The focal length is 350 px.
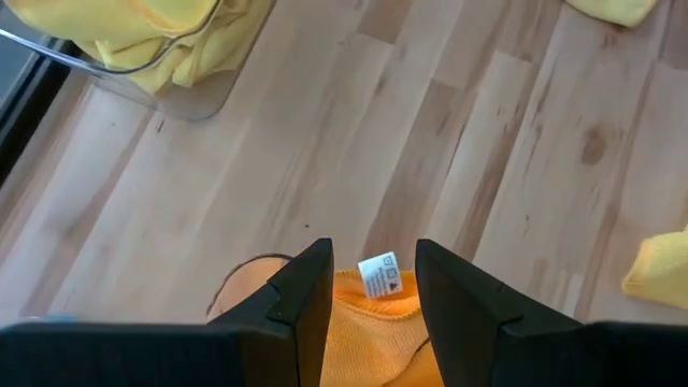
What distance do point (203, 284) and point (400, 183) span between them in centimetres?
18.9

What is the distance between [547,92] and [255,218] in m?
0.286

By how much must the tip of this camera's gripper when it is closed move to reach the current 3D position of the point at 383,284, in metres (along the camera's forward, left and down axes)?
(0.077, -0.010, 0.028)

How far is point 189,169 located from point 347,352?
213 mm

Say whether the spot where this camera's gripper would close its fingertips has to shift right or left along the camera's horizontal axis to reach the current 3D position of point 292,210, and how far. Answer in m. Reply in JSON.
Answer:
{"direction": "left", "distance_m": 0.056}

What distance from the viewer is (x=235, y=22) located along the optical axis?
30.2 centimetres

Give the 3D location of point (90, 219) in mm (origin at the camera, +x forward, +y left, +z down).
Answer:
(306, 227, 20)

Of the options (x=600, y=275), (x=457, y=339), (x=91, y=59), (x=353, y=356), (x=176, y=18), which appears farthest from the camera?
(x=91, y=59)

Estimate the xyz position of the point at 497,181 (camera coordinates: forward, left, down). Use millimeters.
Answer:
(301, -131, -14)

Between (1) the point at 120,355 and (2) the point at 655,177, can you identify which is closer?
(1) the point at 120,355

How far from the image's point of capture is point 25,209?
0.309 m

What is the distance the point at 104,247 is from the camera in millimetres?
301

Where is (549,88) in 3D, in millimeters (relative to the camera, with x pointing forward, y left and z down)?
(314, -185, -98)

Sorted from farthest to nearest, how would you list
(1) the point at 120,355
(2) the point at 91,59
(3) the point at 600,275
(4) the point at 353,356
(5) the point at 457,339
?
1. (2) the point at 91,59
2. (3) the point at 600,275
3. (4) the point at 353,356
4. (5) the point at 457,339
5. (1) the point at 120,355

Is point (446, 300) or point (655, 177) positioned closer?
point (446, 300)

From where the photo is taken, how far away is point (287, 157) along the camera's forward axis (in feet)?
1.020

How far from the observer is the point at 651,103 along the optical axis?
0.308 metres

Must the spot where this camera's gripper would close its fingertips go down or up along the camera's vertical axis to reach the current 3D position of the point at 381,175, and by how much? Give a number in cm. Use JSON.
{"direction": "up", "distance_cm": 3.7}

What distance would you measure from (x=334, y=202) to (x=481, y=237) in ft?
0.418

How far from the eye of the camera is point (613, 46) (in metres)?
0.319

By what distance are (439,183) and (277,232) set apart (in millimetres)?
146

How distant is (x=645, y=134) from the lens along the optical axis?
30.4 cm

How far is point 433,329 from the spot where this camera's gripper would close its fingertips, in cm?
2.8

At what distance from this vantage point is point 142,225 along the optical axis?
304 mm

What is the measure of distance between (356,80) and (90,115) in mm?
251

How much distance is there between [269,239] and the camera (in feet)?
0.981

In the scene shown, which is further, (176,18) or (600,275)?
(600,275)
